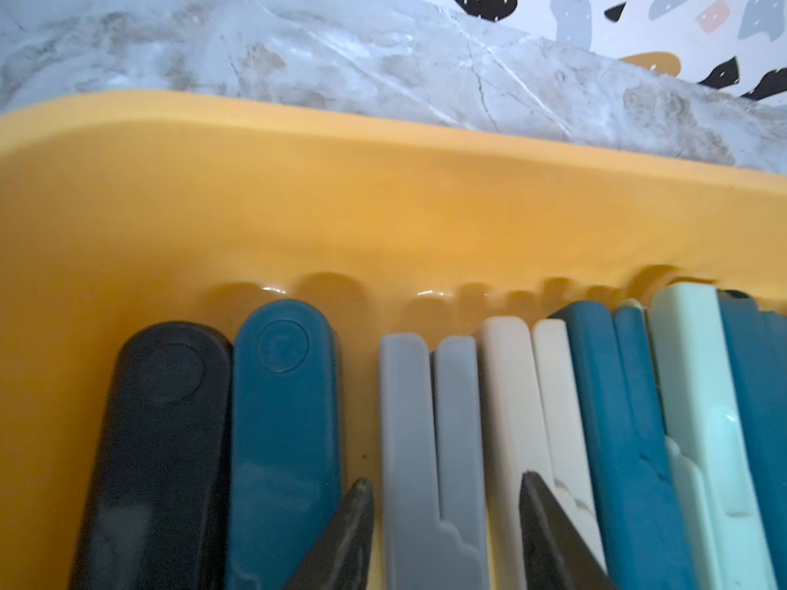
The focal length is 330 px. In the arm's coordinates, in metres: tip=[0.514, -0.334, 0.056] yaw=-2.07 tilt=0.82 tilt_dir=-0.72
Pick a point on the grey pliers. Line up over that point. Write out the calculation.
Grey pliers: pixel (408, 423)
Spot straight below the gripper: (440, 494)
Error right in the image ≈ -0.010 m
Error up in the image ≈ 0.018 m
Image right, in the arm's axes = (cos(yaw), sin(yaw)) = (cos(-2.07), sin(-2.07)) = (-0.479, -0.878)
Image up, in the arm's axes = (-sin(yaw), cos(yaw)) = (0.878, -0.479)
Move = error right × image right + error up × image up = -0.010 × (-0.479, -0.878) + 0.018 × (0.878, -0.479) = (0.021, 0.000) m
New position = tip + move = (0.514, -0.334) + (0.021, 0.000) = (0.535, -0.334) m
Length of the move = √(0.021² + 0.000²) = 0.021 m
Lined up already (within 0.02 m)? 0.021 ≥ 0.02, so no
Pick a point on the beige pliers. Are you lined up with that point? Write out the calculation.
Beige pliers: pixel (530, 388)
Spot straight below the gripper: (440, 494)
Error right in the image ≈ 0.032 m
Error up in the image ≈ 0.029 m
Image right, in the arm's axes = (cos(yaw), sin(yaw)) = (cos(-2.07), sin(-2.07)) = (-0.479, -0.878)
Image up, in the arm's axes = (-sin(yaw), cos(yaw)) = (0.878, -0.479)
Move = error right × image right + error up × image up = 0.032 × (-0.479, -0.878) + 0.029 × (0.878, -0.479) = (0.010, -0.042) m
New position = tip + move = (0.514, -0.334) + (0.010, -0.042) = (0.524, -0.376) m
Length of the move = √(0.010² + (-0.042)²) = 0.043 m
Lined up (within 0.02 m)? 0.043 ≥ 0.02, so no
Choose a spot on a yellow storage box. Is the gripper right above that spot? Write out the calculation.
Yellow storage box: pixel (332, 204)
Spot straight below the gripper: (440, 494)
Error right in the image ≈ -0.036 m
Error up in the image ≈ 0.075 m
Image right, in the arm's axes = (cos(yaw), sin(yaw)) = (cos(-2.07), sin(-2.07)) = (-0.479, -0.878)
Image up, in the arm's axes = (-sin(yaw), cos(yaw)) = (0.878, -0.479)
Move = error right × image right + error up × image up = -0.036 × (-0.479, -0.878) + 0.075 × (0.878, -0.479) = (0.083, -0.004) m
New position = tip + move = (0.514, -0.334) + (0.083, -0.004) = (0.597, -0.338) m
Length of the move = √(0.083² + (-0.004)²) = 0.083 m
Lined up (within 0.02 m)? 0.083 ≥ 0.02, so no
